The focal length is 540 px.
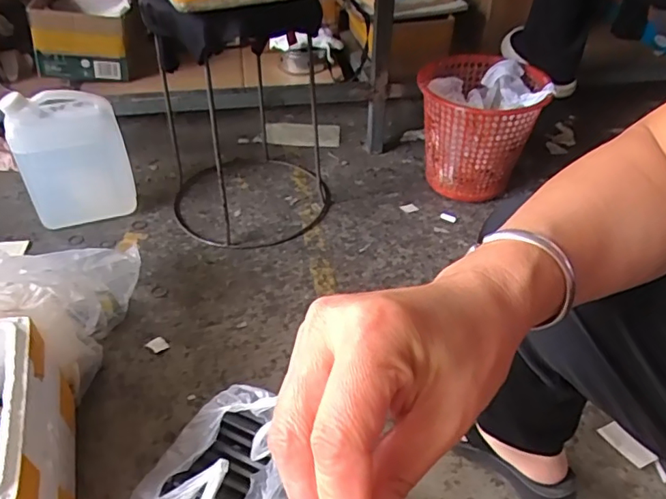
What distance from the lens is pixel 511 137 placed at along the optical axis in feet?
3.712

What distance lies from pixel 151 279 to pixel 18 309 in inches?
14.24

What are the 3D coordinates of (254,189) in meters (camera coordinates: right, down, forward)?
(-0.186, -0.142, 1.269)

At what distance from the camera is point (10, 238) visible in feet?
3.512

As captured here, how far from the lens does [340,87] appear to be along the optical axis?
53.18 inches

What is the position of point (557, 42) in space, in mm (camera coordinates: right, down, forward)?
(519, -478, 1244)

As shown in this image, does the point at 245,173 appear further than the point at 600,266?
Yes

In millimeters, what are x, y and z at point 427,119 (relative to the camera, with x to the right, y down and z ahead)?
(212, -292, 1210)

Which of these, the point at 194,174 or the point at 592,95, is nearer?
the point at 194,174

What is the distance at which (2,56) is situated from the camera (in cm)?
116.3

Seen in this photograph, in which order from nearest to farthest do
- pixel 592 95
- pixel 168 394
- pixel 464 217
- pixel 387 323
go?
pixel 387 323 < pixel 168 394 < pixel 464 217 < pixel 592 95

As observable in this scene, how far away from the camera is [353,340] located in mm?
179

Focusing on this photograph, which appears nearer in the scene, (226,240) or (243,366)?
(243,366)

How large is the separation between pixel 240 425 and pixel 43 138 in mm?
633

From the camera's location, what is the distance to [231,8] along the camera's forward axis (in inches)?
32.14

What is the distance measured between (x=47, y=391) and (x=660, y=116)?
0.686 metres

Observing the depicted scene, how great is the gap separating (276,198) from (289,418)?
1.071 m

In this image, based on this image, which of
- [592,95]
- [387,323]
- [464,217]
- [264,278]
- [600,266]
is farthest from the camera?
[592,95]

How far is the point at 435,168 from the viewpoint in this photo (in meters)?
1.245

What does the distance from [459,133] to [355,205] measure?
0.276 m

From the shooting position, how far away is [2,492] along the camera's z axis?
0.514m

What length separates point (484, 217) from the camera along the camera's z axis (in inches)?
49.43

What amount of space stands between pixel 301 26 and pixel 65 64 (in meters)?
0.549
